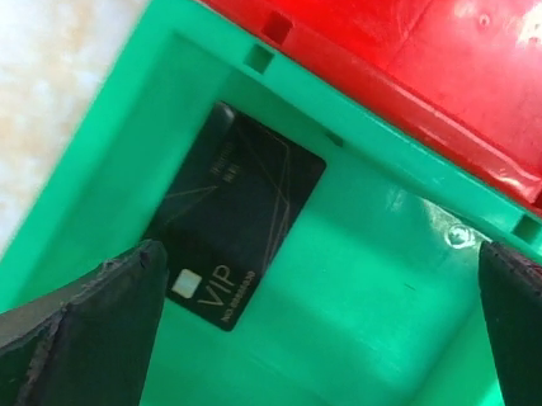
depth at pixel (x=126, y=395): 12.4 cm
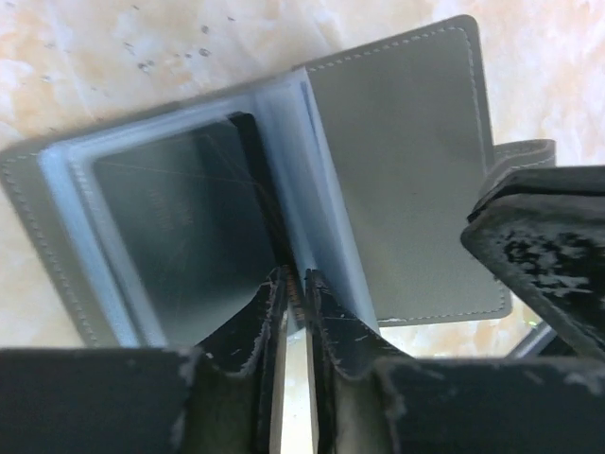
depth at pixel (x=140, y=325): 14.4 cm
